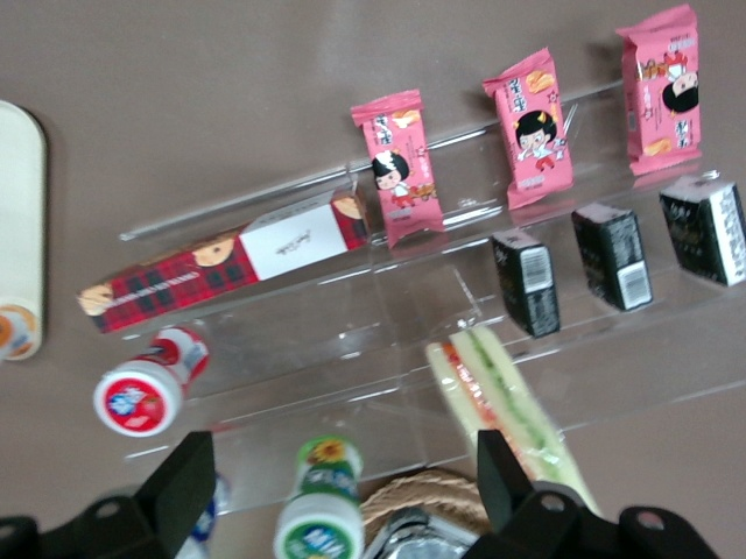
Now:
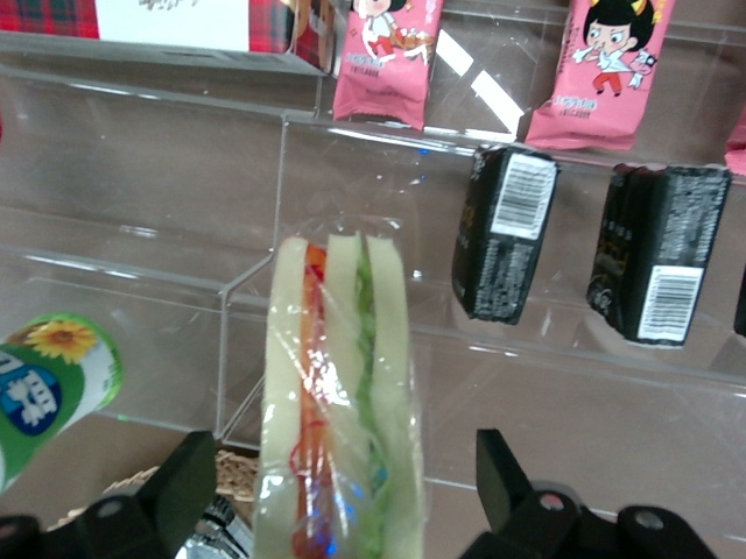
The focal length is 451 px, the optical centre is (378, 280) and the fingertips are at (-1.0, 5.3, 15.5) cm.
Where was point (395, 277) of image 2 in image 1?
[494, 342]
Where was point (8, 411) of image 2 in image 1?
[345, 494]
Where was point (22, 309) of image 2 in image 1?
[287, 444]
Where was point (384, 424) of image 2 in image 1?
[528, 416]
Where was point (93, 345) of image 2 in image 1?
[344, 446]
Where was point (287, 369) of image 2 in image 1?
[469, 410]
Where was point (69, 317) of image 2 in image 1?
[321, 438]
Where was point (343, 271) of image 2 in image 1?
[467, 352]
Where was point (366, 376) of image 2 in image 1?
[507, 399]
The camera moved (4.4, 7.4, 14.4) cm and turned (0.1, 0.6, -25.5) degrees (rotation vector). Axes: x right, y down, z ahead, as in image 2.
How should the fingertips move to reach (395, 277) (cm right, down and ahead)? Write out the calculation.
Same point in image 1: (494, 342)
Lens distortion: small
Corrected for the turn = (494, 342) rotated by (-0.1, -0.6, 25.5) degrees = (451, 385)
Parallax in y = 385 - 277 = 108 px
Pixels from centre = 385 - 280 = 105 px
Depth = (focal length * move down - pixels from centre * move ahead) / parallax = (451 * 7.4 - 105 * 14.4) / 108 = (3337.4 - 1512) / 108 = 1825.4 / 108 = 16.9 cm
Right of the camera = (x - centre x) * depth / focal length = (395 - 378) * 16.9 / 451 = 0.6 cm
Down from the camera = (y - centre y) * depth / focal length = (277 - 280) * 16.9 / 451 = -0.1 cm
Offset = (right, down, depth) - fingertips = (0.6, -0.1, 16.9) - (-1.0, 5.3, 15.5) = (1.6, -5.4, 1.4) cm
Is that point where the fingertips would close? no
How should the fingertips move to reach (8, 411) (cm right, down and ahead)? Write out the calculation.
Same point in image 1: (345, 494)
Lens distortion: small
Corrected for the turn = (345, 494) rotated by (-0.1, -0.6, 25.5) degrees = (251, 459)
Parallax in x = 251 - 8 = 243 px
Pixels from centre = 251 - 378 = -127 px
Depth = (focal length * move right - pixels from centre * move ahead) / parallax = (451 * 4.4 - (-127) * 14.4) / 243 = (1984.4 - (-1828.8)) / 243 = 3813.2 / 243 = 15.7 cm
Right of the camera ~ -13.0 cm
Down from the camera ~ 4.7 cm
Offset = (right, down, depth) - fingertips = (-13.0, 4.7, 15.7) - (-1.0, 5.3, 15.5) = (-12.0, -0.6, 0.2) cm
Is that point where the fingertips would close? no
